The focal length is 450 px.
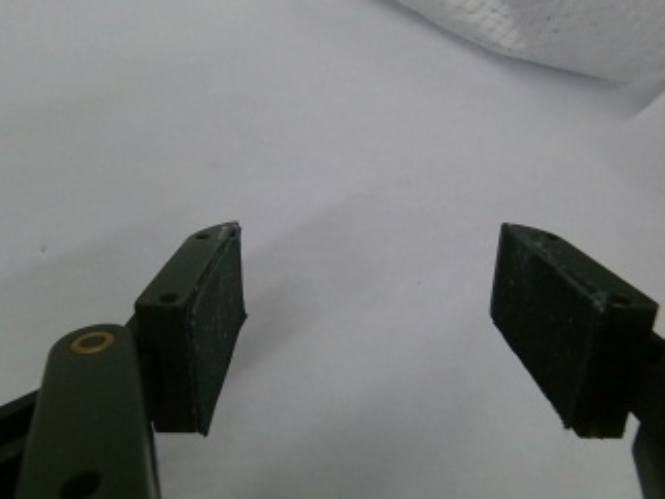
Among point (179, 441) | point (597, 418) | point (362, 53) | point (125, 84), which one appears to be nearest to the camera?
point (597, 418)

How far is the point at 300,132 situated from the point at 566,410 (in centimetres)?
12.6

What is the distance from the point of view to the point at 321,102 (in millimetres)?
175

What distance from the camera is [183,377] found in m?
0.071

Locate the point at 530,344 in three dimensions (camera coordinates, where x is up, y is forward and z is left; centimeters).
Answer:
(-1.8, 8.8, -3.8)

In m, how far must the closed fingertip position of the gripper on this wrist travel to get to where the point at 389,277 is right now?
0.045

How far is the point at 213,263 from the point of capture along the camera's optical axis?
8.4 centimetres

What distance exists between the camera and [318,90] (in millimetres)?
177

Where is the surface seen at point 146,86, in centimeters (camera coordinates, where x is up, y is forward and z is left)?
(5.7, 15.6, 6.5)

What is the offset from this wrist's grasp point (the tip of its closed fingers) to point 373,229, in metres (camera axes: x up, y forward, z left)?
(0.009, 0.048, -0.006)

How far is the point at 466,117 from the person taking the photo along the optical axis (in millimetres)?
195

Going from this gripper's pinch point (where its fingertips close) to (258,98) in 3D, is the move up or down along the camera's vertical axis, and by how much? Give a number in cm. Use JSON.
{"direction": "up", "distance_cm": 5.8}

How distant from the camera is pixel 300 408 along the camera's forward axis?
12.9cm

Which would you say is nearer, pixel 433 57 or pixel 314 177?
pixel 314 177

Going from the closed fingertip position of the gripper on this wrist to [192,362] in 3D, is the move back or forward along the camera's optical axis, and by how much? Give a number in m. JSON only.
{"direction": "back", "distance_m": 0.041}

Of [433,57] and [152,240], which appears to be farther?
[433,57]

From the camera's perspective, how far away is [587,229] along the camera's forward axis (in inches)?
7.51

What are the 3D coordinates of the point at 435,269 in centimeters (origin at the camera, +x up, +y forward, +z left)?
(-0.7, 16.1, -3.6)

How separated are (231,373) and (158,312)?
6.4cm

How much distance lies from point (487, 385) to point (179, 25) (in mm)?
171

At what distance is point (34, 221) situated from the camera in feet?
0.421

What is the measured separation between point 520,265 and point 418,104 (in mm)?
117

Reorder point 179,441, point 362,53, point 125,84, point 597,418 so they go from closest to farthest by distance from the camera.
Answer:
point 597,418
point 179,441
point 125,84
point 362,53

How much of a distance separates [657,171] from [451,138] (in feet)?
0.371

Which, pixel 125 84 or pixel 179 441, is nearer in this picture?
pixel 179 441

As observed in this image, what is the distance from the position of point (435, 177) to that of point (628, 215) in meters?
0.096

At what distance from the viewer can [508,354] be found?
0.156 metres
